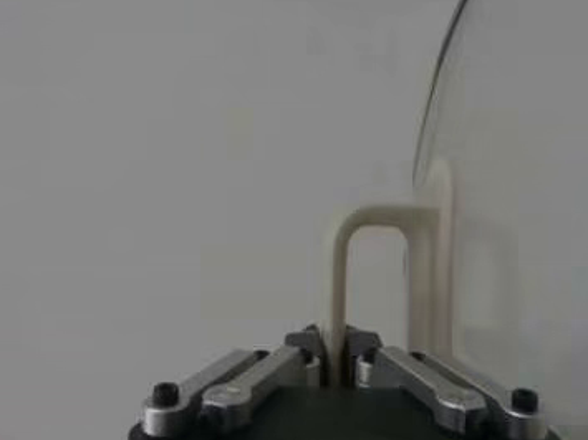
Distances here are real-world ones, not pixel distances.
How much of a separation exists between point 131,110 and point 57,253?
19.7 cm

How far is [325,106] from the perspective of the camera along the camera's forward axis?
0.588 m

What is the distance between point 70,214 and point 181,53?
232 millimetres

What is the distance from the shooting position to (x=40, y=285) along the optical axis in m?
0.673

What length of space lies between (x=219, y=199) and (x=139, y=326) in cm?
18.6

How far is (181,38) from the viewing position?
0.608m

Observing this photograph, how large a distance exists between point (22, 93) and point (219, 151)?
9.74 inches

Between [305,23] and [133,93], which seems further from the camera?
[133,93]

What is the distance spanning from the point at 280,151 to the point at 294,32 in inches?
5.09

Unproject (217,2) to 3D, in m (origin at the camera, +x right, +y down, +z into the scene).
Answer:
(-0.084, -0.240, 0.594)

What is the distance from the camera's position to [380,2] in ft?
1.845

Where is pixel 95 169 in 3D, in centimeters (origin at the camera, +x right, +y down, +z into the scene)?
(-23.3, -5.9, 64.3)

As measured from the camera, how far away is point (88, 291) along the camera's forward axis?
0.668 metres

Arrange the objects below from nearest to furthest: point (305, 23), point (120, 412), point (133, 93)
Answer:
1. point (305, 23)
2. point (133, 93)
3. point (120, 412)

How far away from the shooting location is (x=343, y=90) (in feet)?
1.908

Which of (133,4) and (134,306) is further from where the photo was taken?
(134,306)

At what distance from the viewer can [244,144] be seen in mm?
611

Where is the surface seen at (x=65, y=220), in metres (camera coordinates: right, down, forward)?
(-0.272, 0.001, 0.656)

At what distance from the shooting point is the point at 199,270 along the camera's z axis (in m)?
0.641

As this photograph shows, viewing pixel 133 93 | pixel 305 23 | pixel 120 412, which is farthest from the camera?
pixel 120 412

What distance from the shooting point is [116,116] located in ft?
2.075

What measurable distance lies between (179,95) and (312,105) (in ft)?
0.500

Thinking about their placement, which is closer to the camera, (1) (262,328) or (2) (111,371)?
(1) (262,328)
